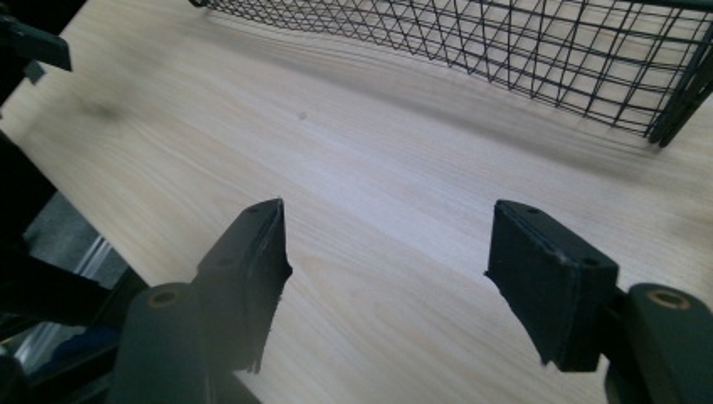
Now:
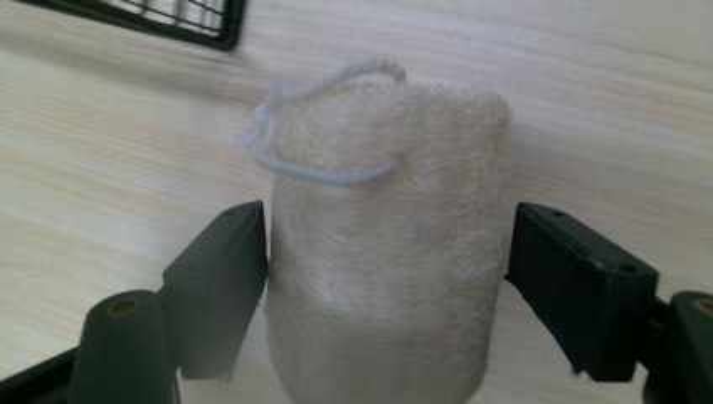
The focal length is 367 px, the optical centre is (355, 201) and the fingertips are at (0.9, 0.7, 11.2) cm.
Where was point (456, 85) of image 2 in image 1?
out of view
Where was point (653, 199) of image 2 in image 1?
out of view
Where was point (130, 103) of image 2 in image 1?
[543, 172]
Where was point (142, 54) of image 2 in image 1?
[567, 142]
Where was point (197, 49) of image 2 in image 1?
[622, 145]
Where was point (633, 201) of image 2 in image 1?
out of view
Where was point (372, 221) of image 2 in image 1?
out of view
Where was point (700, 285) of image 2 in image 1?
out of view
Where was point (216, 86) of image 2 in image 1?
[634, 172]
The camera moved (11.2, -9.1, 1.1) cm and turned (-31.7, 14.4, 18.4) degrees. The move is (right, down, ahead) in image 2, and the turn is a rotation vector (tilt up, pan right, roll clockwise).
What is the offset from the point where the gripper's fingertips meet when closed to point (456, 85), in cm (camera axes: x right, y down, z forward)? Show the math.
In image 1: out of view, so can't triangulate
Estimated depth ≈ 12.3 cm
Right of the camera = (x − centre x) × depth ÷ focal length = (456 − 355) × 12.3 ÷ 367 = 3.4 cm
Down from the camera = (y − centre y) × depth ÷ focal length = (85 − 201) × 12.3 ÷ 367 = -3.9 cm
Offset = (right, down, depth) − fingertips = (3.4, -3.9, 12.3) − (0.9, 0.7, 11.2) = (2.5, -4.6, 1.1) cm
Is that point where the fingertips would close? no
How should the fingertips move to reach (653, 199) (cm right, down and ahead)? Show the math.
In image 1: out of view, so can't triangulate
Estimated depth ≈ 12.4 cm
Right of the camera = (x − centre x) × depth ÷ focal length = (653 − 355) × 12.4 ÷ 367 = 10.1 cm
Down from the camera = (y − centre y) × depth ÷ focal length = (199 − 201) × 12.4 ÷ 367 = -0.1 cm
Offset = (right, down, depth) − fingertips = (10.1, -0.1, 12.4) − (0.9, 0.7, 11.2) = (9.2, -0.8, 1.2) cm
Is that point where the fingertips would close? no
